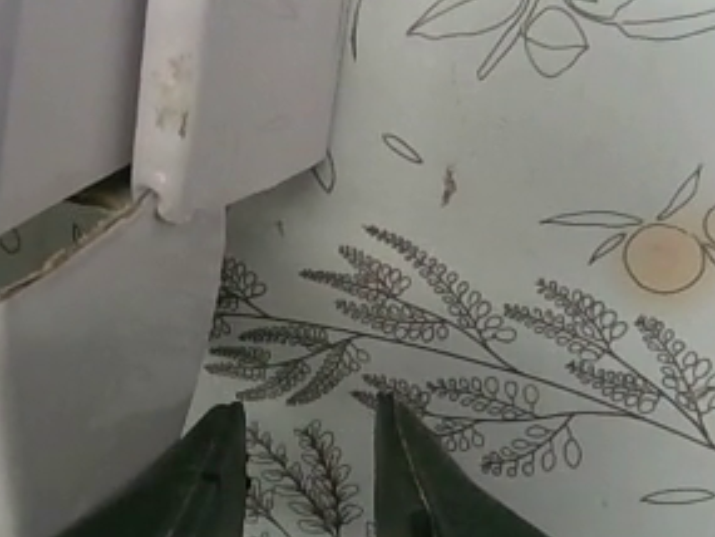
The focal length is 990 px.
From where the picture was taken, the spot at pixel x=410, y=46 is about 15 centimetres away.
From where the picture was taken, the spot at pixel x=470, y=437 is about 16 centimetres away.
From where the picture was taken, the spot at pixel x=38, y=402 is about 9 centimetres away.
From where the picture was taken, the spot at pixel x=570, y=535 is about 16 centimetres away.
